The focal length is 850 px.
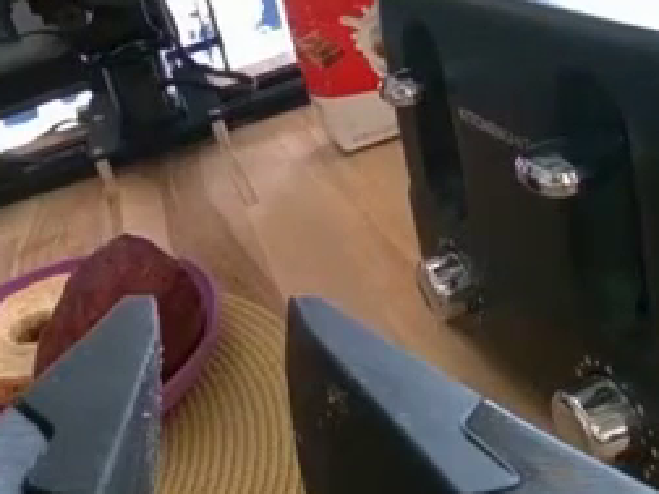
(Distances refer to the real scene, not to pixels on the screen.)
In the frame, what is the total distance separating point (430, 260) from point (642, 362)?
0.409 ft

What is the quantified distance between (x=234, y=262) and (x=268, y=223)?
49 millimetres

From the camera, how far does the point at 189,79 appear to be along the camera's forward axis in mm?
760

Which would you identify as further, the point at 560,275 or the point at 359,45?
the point at 359,45

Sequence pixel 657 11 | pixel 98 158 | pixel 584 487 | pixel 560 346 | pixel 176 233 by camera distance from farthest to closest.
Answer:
1. pixel 98 158
2. pixel 176 233
3. pixel 560 346
4. pixel 657 11
5. pixel 584 487

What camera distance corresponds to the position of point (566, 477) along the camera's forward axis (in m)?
0.066

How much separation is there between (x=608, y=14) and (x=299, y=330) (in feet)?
0.593

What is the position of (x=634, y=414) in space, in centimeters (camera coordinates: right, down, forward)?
(8.8, 4.9, 28.2)

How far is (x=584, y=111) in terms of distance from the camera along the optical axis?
251 mm

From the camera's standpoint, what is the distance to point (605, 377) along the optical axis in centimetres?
29.6

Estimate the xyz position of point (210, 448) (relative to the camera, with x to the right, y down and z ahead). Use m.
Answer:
(-0.054, 0.089, 0.379)

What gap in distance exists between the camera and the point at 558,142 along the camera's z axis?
0.858 feet

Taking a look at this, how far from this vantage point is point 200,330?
0.402 m

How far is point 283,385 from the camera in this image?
406mm

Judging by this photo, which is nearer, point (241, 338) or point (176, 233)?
point (241, 338)

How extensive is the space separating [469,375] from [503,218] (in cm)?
9.6

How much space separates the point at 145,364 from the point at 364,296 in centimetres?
38.6

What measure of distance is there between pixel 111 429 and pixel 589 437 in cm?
24.1

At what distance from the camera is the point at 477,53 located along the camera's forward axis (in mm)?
298

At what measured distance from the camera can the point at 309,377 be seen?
9.4 cm

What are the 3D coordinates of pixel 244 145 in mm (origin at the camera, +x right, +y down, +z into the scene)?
(-73, -86, 710)

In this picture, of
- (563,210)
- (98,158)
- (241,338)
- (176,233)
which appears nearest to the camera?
(563,210)

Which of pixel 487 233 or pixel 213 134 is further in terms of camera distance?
pixel 213 134
